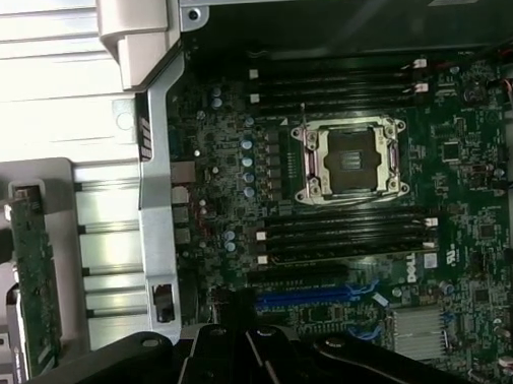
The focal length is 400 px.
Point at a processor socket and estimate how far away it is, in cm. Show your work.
Position in the image: (349, 153)
Endpoints: (304, 164), (398, 157)
Size in pixels = √((398 - 304)² + (164 - 157)²) = 94 px
Physical size ≈ 8.4 cm
Depth = focal length · physical size / size in pixels = 400 · 8.4 / 94 = 35.7 cm
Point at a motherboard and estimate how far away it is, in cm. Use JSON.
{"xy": [340, 186], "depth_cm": 35.3}
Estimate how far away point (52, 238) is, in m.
0.37
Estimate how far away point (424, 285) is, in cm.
36.0
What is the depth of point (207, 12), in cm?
20.3
